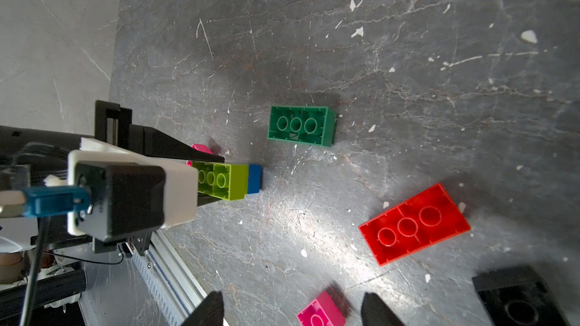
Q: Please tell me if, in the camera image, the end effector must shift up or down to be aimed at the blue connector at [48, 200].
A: Up
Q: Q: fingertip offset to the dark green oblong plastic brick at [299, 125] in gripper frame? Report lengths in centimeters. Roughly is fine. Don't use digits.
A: Right: zero centimetres / up: four centimetres / forward: fifteen centimetres
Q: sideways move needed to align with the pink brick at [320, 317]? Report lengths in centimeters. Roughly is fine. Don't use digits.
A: Right: two centimetres
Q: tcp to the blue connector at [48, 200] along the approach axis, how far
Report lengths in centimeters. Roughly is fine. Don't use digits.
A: One centimetre
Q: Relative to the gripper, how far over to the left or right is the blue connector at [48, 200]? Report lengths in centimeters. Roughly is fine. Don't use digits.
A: Left: ten centimetres
